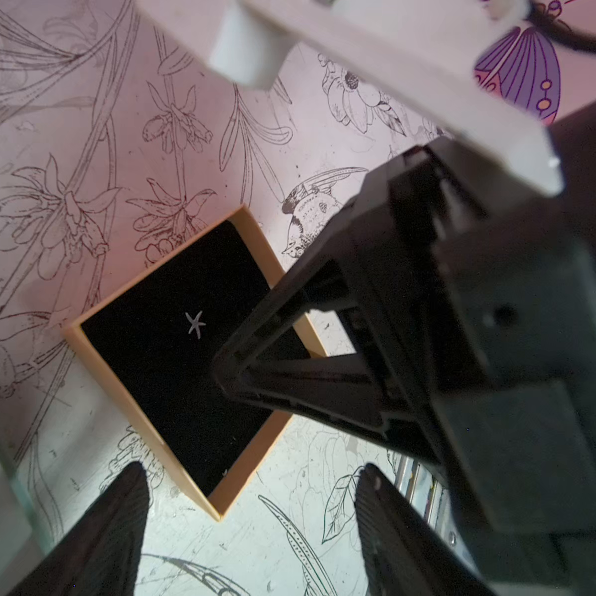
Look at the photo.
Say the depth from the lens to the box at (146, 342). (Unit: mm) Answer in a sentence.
I'd estimate 130 mm.
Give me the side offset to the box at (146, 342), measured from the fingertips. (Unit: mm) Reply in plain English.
42 mm to the left to line up with the box at (146, 342).
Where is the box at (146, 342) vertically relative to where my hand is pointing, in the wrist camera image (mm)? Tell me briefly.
Looks like 13 mm up.
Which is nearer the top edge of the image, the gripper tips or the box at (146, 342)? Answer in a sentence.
The box at (146, 342) is closer to the top edge than the gripper tips.
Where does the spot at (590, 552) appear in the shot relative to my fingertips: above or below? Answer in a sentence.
The spot at (590, 552) appears below the fingertips in the shot.
